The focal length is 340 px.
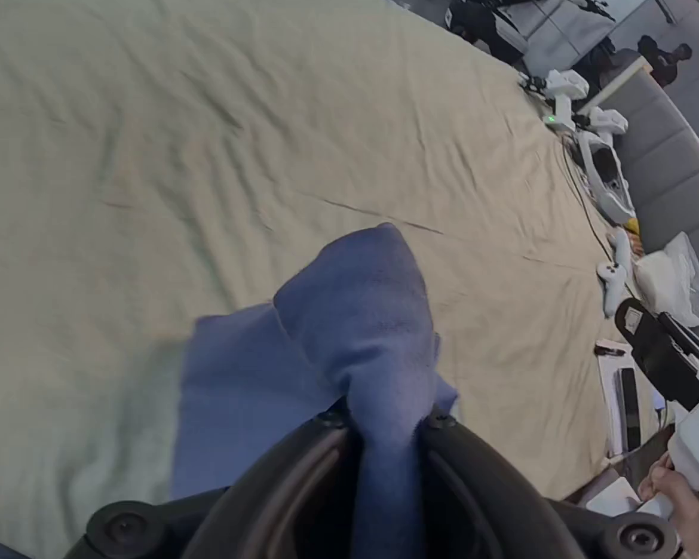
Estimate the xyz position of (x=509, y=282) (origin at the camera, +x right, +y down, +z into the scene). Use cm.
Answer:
(22.3, 0.7, 43.7)

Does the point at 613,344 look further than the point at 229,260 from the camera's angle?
Yes

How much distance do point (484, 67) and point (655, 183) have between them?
665 millimetres

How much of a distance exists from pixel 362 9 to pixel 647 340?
2.752 ft

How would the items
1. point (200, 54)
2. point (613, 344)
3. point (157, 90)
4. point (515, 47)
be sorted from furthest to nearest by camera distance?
point (515, 47) → point (613, 344) → point (200, 54) → point (157, 90)

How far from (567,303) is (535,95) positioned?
813 mm

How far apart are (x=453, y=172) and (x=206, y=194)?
355 millimetres

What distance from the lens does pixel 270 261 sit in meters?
0.307

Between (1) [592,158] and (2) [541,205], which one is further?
(1) [592,158]

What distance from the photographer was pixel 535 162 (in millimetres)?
638

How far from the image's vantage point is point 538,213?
554 millimetres

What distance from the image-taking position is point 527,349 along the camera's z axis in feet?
1.319

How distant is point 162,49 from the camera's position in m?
0.344

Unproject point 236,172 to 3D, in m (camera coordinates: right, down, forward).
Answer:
(-0.118, -0.108, 0.327)

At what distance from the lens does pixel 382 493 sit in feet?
0.266

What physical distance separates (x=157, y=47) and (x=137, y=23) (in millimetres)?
83

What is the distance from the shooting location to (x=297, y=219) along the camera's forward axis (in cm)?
33.6

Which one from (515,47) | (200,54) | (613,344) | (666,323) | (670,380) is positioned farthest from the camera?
(515,47)

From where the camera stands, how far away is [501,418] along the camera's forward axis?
1.126 feet

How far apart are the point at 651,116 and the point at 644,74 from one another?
19.9cm

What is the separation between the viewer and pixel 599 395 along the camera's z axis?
438 mm

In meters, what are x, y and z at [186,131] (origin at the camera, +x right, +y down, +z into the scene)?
(-0.180, -0.155, 0.319)

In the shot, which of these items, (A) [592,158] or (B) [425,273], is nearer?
(B) [425,273]
